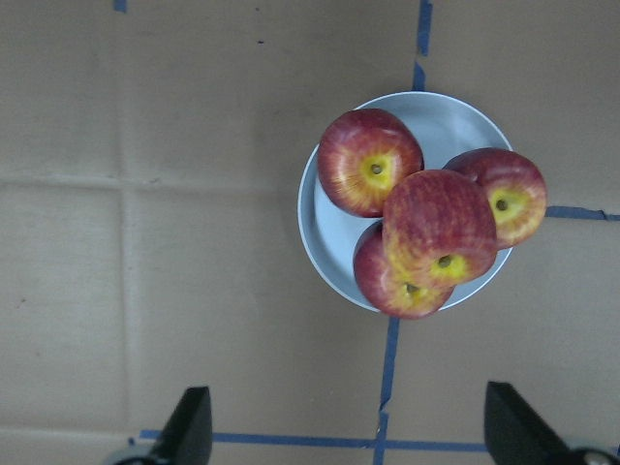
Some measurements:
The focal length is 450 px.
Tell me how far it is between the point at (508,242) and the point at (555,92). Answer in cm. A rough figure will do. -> 14 centimeters.
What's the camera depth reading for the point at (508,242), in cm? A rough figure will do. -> 32 centimeters.
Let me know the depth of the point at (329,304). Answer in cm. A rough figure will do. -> 40 centimeters.
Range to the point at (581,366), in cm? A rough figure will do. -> 42 centimeters.
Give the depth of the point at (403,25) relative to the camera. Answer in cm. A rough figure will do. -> 35 centimeters.
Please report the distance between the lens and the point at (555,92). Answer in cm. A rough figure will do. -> 36 centimeters.
